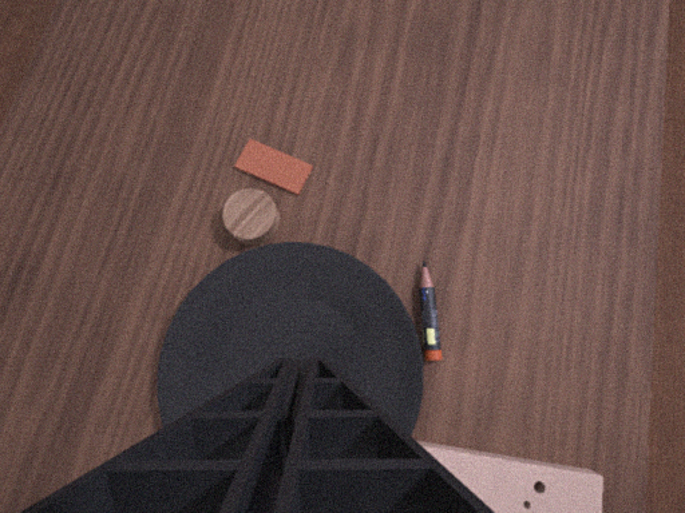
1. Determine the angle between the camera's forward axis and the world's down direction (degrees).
12°.
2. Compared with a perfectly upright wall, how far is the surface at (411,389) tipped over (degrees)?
72°.
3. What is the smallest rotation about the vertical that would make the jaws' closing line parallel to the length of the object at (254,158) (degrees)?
26°.
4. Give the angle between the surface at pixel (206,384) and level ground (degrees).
19°.
